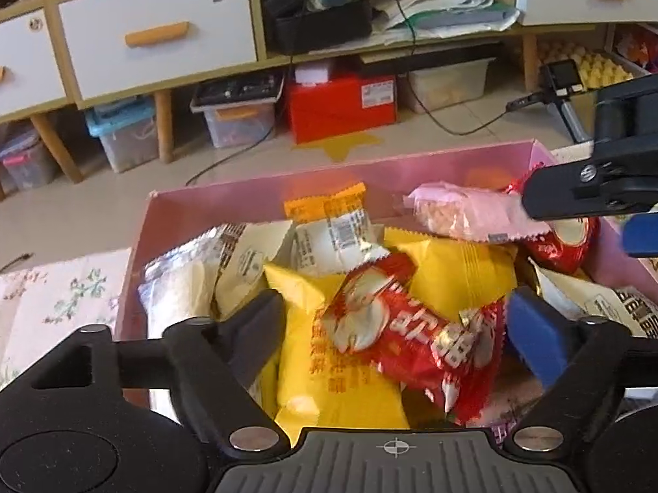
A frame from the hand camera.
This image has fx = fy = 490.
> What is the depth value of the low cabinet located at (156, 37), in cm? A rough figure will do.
The depth is 77 cm.
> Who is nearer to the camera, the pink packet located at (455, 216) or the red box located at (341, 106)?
The pink packet, it seems.
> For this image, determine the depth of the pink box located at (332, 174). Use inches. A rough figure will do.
11 in.
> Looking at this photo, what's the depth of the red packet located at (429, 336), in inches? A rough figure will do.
The red packet located at (429, 336) sits about 6 in away.
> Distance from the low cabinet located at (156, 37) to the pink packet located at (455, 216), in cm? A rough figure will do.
Roughly 76 cm.
